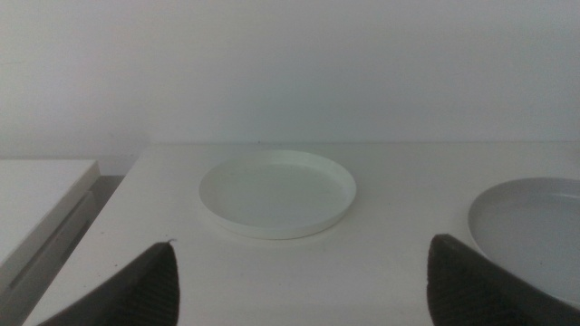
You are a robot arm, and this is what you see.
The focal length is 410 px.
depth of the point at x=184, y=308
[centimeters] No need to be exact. 34 centimeters
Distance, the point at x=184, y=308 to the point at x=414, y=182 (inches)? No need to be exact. 13 inches
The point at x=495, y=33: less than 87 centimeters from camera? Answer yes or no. yes
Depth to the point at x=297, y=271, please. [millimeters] 379 millimeters
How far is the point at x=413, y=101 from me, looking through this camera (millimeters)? 612 millimeters
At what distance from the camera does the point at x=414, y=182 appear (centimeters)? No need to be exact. 53 centimeters
